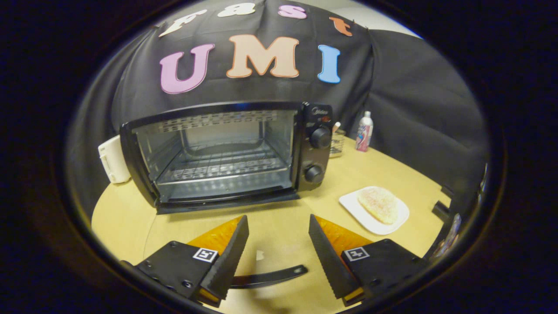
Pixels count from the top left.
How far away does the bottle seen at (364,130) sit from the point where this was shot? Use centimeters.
Roughly 50.1 centimeters.
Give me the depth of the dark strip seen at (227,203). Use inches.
8.6 inches.
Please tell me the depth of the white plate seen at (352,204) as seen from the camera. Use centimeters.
Estimated at 24.2 centimeters.
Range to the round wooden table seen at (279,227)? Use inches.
Maybe 8.1 inches.
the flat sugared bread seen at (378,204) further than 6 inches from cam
Yes.
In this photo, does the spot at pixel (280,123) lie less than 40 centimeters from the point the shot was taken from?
Yes.
